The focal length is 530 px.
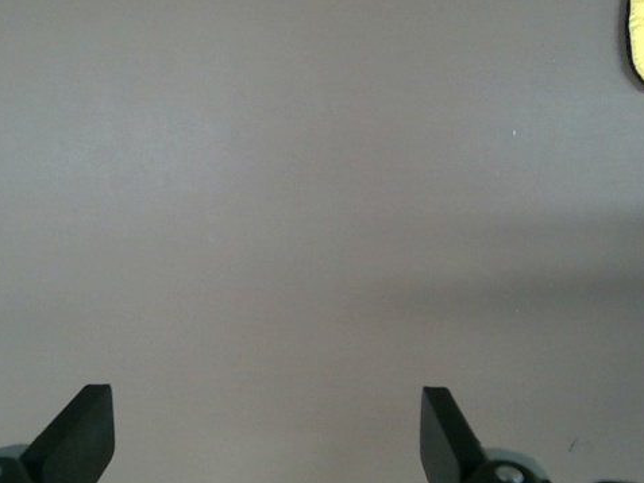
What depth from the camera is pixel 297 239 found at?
2.003ft

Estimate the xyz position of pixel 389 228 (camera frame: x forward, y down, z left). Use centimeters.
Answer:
(61.1, -1.5, -7.8)

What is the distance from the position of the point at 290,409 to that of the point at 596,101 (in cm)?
50.3

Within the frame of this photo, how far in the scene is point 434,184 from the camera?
23.87 inches

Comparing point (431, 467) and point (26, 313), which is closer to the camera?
point (431, 467)

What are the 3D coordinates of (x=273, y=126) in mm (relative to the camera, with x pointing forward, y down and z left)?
(596, -133, 56)

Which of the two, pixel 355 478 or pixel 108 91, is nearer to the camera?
pixel 108 91

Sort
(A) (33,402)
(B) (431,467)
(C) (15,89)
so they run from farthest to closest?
1. (A) (33,402)
2. (C) (15,89)
3. (B) (431,467)

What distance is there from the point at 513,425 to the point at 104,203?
0.554m

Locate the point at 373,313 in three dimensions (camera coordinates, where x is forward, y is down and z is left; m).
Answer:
(0.622, 0.084, -0.060)

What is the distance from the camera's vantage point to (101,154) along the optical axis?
0.596 meters

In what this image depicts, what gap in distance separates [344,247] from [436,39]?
0.259 meters

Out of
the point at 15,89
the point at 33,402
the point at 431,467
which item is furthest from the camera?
the point at 33,402

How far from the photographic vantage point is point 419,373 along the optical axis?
63.2 centimetres

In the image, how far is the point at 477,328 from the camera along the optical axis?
2.057 feet

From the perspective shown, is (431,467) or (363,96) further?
(363,96)

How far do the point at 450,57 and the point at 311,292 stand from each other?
1.026 ft

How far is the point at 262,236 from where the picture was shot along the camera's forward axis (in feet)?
2.000

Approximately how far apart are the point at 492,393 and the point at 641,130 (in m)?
0.350

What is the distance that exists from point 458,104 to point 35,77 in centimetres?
49.0

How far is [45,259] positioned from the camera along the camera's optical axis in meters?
0.610

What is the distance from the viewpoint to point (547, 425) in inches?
25.30

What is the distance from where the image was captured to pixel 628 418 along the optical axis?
0.643 meters
